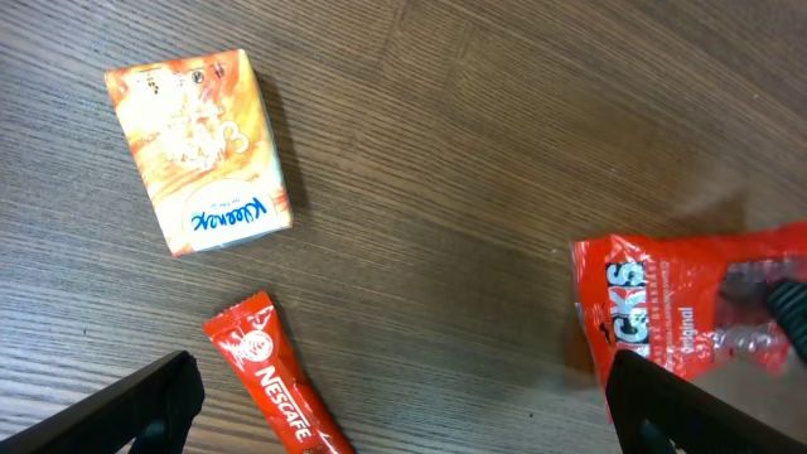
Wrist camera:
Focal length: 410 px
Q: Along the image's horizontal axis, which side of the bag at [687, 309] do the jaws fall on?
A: left
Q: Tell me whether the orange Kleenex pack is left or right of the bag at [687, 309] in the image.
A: left
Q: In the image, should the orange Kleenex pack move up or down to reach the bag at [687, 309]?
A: down
